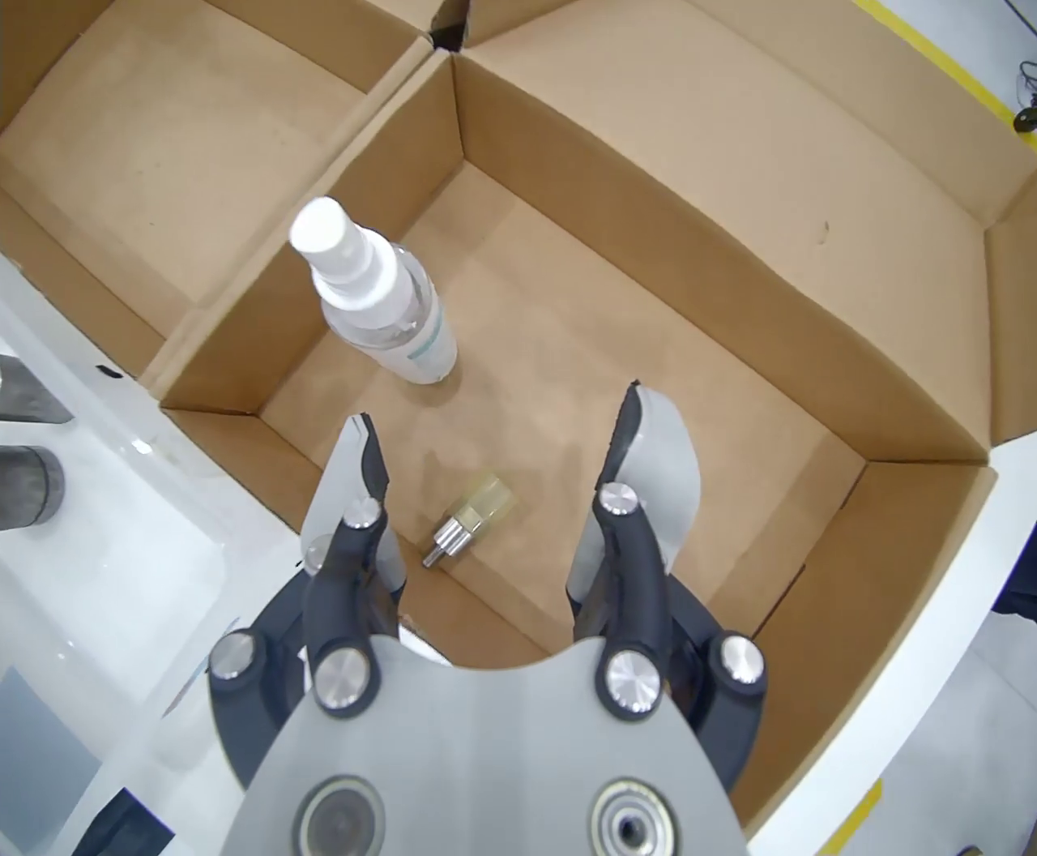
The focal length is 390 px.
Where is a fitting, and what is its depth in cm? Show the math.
Location: (473, 520)
Edges: (426, 567), (504, 485)
Size in pixels = √((504 − 426)² + (567 − 485)²) = 113 px
Actual size ≈ 6.0 cm
Distance from the camera = focal length × actual size / size in pixels = 390 × 6.0 / 113 = 20.7 cm
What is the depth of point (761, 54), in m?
0.235
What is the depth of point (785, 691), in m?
0.175
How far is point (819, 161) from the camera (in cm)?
20.1
